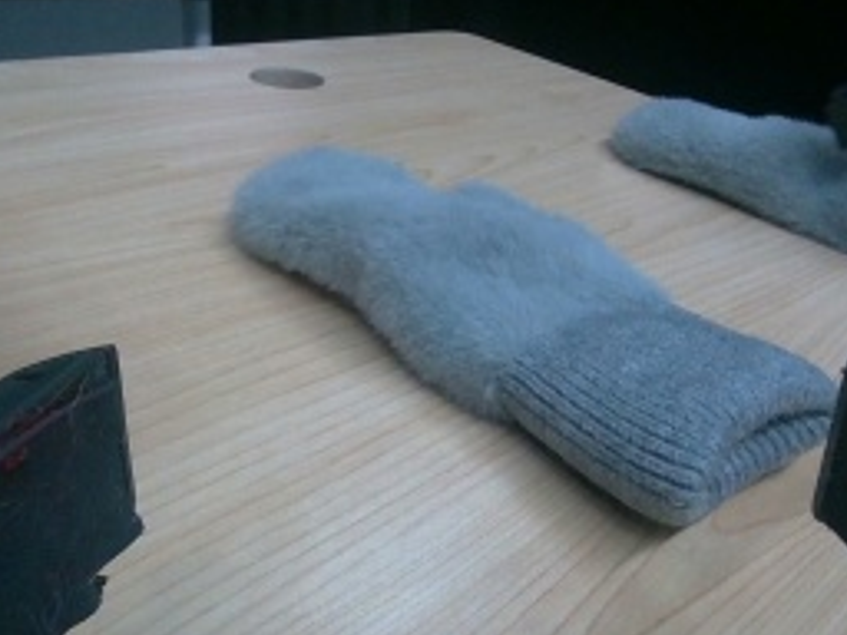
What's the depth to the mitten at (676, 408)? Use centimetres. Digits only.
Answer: 18.2
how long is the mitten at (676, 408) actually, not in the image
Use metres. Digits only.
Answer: 0.211
